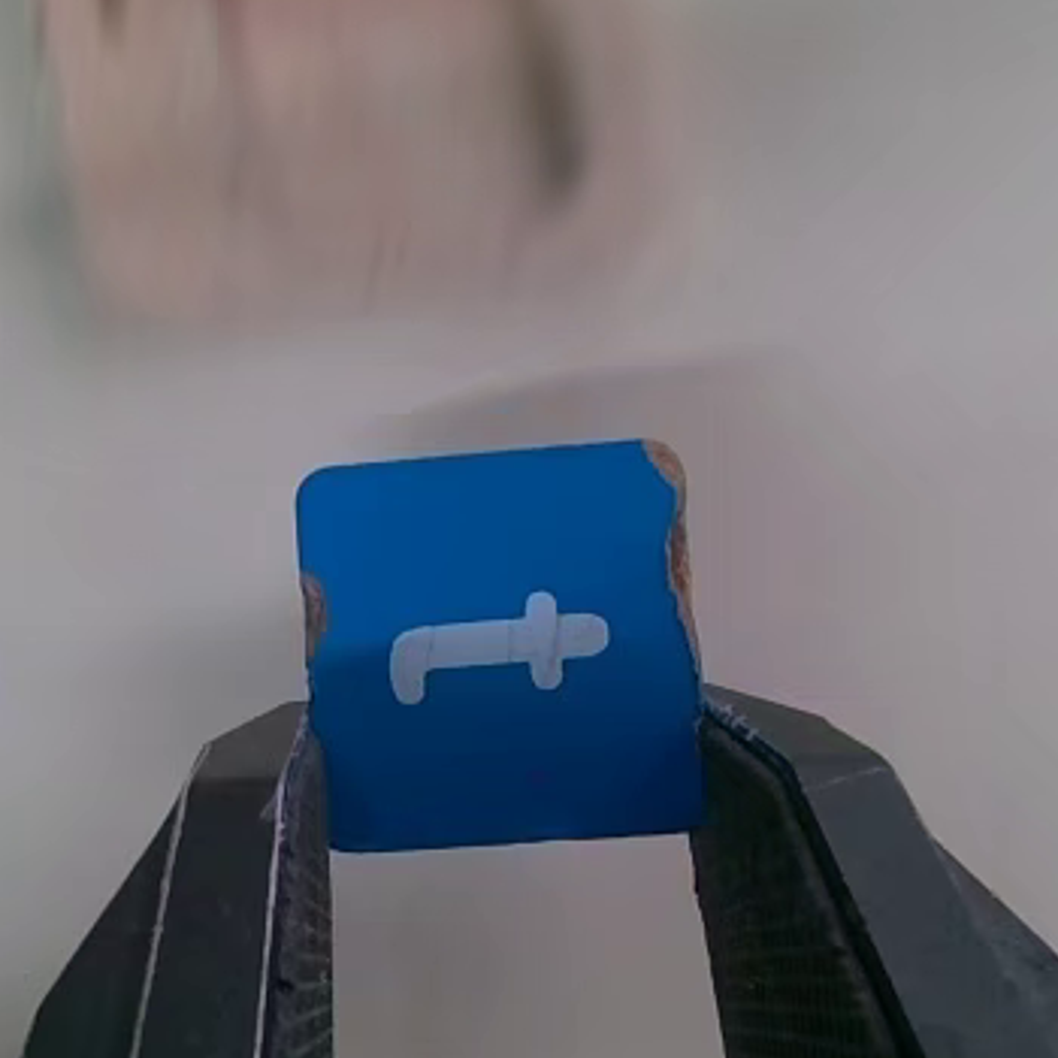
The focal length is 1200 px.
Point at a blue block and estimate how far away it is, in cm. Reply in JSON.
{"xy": [494, 597], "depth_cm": 9.2}
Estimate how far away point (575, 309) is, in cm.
11.6
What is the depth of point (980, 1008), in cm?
6.1
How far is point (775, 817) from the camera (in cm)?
7.5
